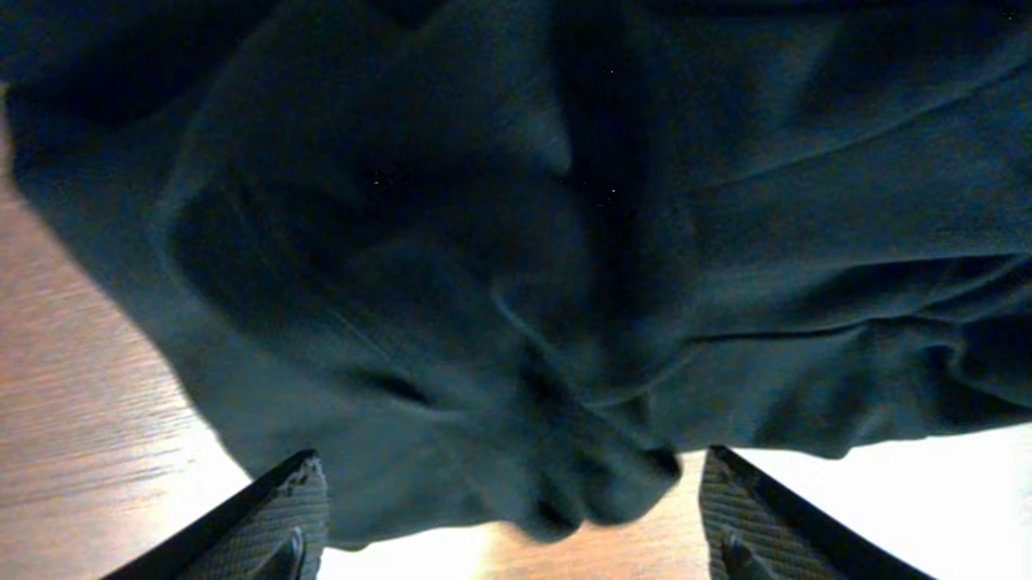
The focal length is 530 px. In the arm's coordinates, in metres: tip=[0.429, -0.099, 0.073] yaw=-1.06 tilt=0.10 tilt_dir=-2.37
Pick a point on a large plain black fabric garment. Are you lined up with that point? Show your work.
Large plain black fabric garment: pixel (524, 244)
Spot straight below the gripper: (509, 292)
Gap right in the picture: about 0.004 m
Gap up in the picture: about 0.014 m
Picture right, in the arm's axes = (cos(yaw), sin(yaw)) = (cos(-1.06), sin(-1.06)) = (0.489, -0.872)
Picture up, in the arm's axes = (-sin(yaw), cos(yaw)) = (0.872, 0.489)
Move = gap right * picture right + gap up * picture up = 0.004 * (0.489, -0.872) + 0.014 * (0.872, 0.489) = (0.014, 0.003) m
Target = tip + move = (0.429, -0.099) + (0.014, 0.003) = (0.443, -0.096) m
Distance to move = sqrt(0.014^2 + 0.003^2) = 0.014 m
Lined up (within 0.02 m)? 0.014 < 0.02, so yes
